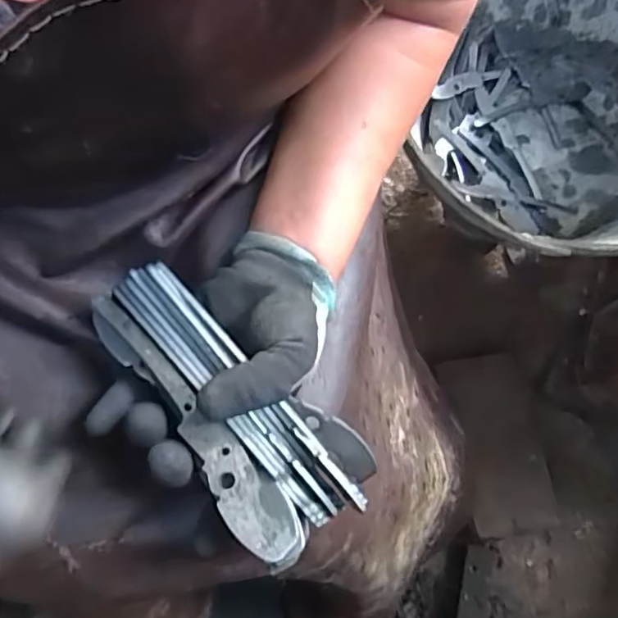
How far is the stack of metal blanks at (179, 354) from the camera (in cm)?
31.0
